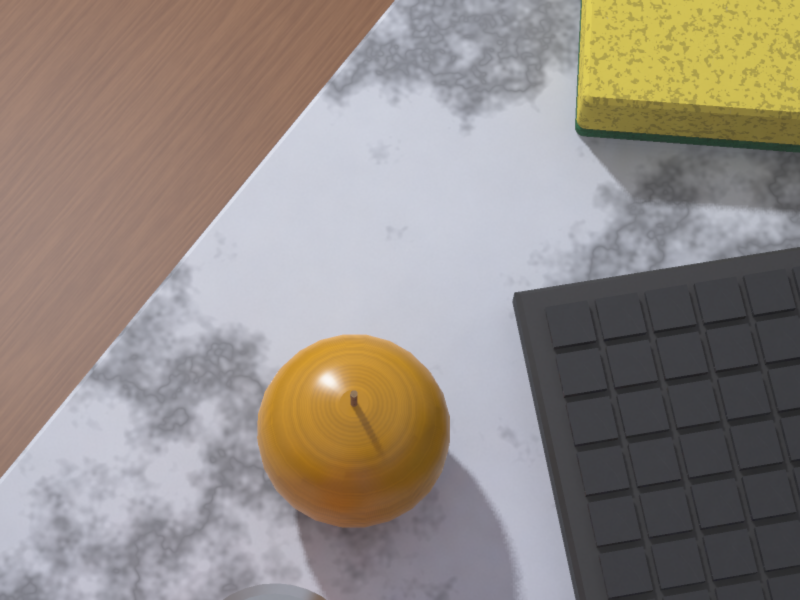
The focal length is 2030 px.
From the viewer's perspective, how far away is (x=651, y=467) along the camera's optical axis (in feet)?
2.395

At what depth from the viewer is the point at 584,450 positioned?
0.735m

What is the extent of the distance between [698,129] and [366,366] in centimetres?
17.7

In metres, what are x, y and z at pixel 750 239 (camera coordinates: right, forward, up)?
(0.135, 0.781, 0.023)

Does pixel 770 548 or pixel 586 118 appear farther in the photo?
pixel 586 118

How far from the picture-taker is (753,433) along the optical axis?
73.5cm

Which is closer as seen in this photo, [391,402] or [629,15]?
[391,402]

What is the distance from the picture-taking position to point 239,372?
0.757 m

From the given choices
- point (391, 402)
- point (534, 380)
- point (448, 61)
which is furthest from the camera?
point (448, 61)

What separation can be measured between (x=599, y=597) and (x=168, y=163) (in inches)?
37.89

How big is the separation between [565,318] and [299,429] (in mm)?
119

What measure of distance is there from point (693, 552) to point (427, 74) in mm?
219

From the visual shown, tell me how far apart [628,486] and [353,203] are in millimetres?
155

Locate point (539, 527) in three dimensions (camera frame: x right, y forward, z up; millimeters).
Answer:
(51, 739, -83)

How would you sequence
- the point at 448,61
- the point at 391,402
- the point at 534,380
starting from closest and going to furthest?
the point at 391,402 → the point at 534,380 → the point at 448,61

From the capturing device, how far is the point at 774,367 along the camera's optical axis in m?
0.748

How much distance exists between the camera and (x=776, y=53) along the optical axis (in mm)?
775

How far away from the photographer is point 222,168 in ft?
5.307

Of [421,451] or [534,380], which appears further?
[534,380]

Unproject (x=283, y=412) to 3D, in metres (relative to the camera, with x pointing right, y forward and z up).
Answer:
(-0.040, 0.695, -0.039)

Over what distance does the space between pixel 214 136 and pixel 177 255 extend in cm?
10.7

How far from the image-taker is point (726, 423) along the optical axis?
74.0 centimetres

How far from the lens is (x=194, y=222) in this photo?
63.00 inches
